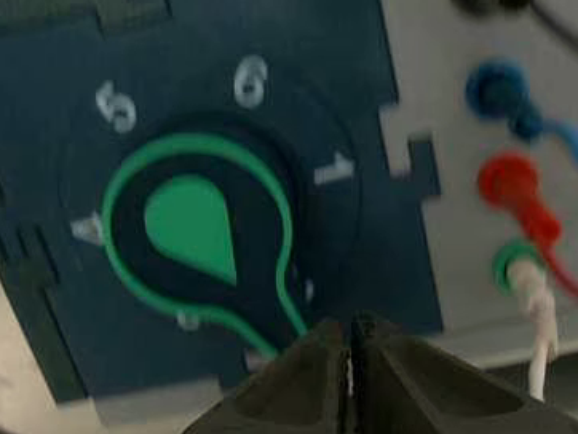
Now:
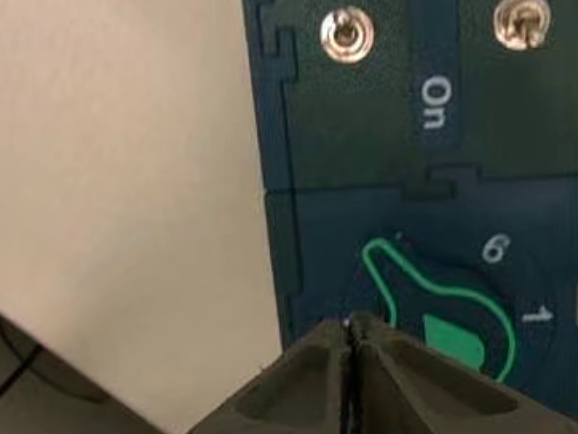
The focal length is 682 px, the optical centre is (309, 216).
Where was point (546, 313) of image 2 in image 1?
[345, 164]
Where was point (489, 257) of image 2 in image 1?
[244, 98]
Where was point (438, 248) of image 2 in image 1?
[169, 95]
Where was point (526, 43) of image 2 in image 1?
out of view
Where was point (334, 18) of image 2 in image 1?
out of view
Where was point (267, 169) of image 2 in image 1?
out of view
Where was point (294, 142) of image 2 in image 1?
out of view
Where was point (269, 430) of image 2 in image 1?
on the gripper
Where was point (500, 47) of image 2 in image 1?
out of view
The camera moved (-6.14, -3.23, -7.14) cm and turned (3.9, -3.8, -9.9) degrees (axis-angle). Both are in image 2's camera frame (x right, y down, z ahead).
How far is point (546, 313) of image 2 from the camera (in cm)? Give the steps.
In image 1: (345, 164)
Lens distortion: small
Corrected for the turn = (345, 164) rotated by (-3.9, 3.8, 9.9) degrees = (395, 221)
Parallax in x = 395 - 546 = -151 px
Pixels from centre = 395 - 309 = 86 px
Depth = (focal length * move right - pixels from centre * move ahead) / parallax = (682 * (-6.14) - 86 * (-7.14)) / (-151) = (-4187.48 - (-614.04)) / (-151) = -3573.44 / (-151) = 23.7 cm
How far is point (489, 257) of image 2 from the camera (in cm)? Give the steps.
In image 1: (244, 98)
Lens distortion: small
Corrected for the turn = (244, 98) rotated by (-3.9, 3.8, 9.9) degrees = (307, 140)
Parallax in x = 307 - 489 = -182 px
Pixels from centre = 307 - 309 = -2 px
Depth = (focal length * move right - pixels from centre * move ahead) / parallax = (682 * (-6.14) - (-2) * (-7.14)) / (-182) = (-4187.48 - 14.28) / (-182) = -4201.76 / (-182) = 23.1 cm
